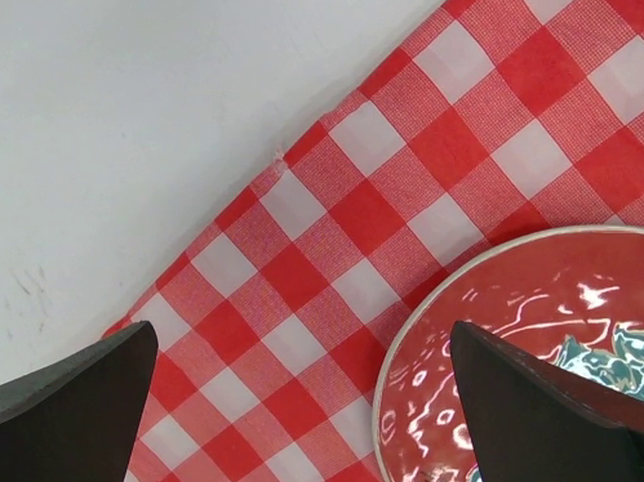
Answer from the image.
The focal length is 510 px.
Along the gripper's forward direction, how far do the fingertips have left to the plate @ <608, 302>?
71 millimeters
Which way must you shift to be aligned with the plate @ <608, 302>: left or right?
Right
